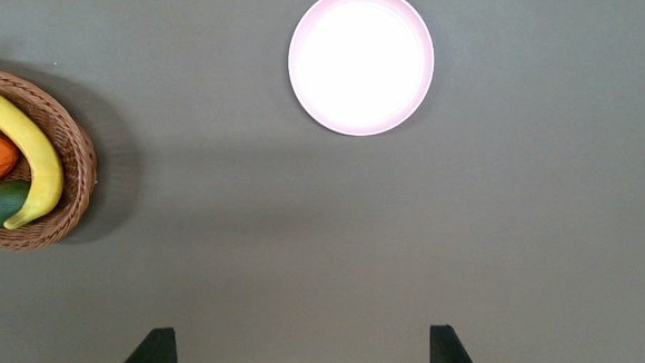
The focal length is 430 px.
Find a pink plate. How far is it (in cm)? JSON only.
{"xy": [359, 47], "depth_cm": 58.8}
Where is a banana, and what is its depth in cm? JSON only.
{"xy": [3, 114], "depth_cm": 56.9}
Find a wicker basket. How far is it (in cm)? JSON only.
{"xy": [68, 136], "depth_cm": 56.8}
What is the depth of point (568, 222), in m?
0.644
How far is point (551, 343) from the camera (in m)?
0.688
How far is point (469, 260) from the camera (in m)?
0.660
